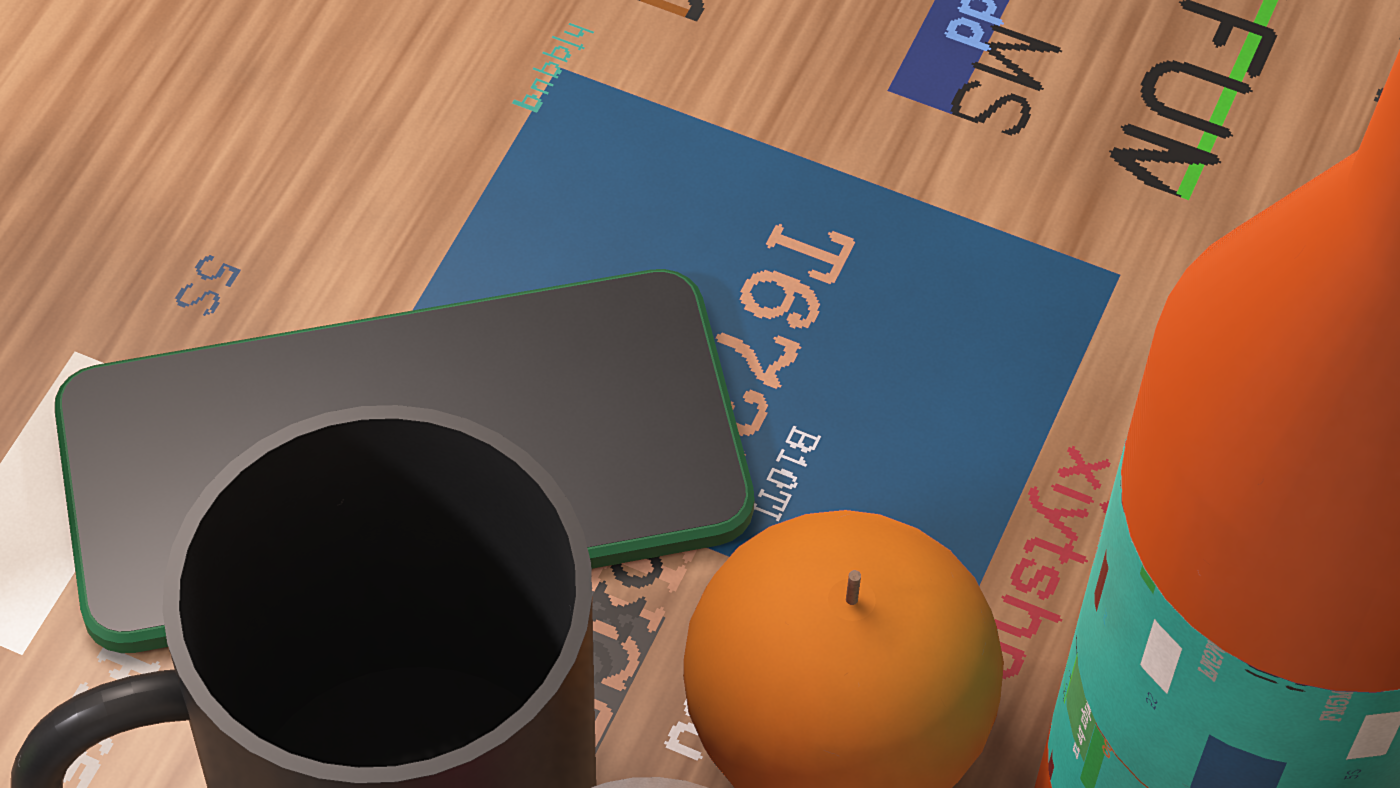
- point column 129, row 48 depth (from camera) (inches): 30.5
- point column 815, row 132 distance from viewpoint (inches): 30.1
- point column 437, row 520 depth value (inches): 24.5
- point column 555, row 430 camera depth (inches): 27.8
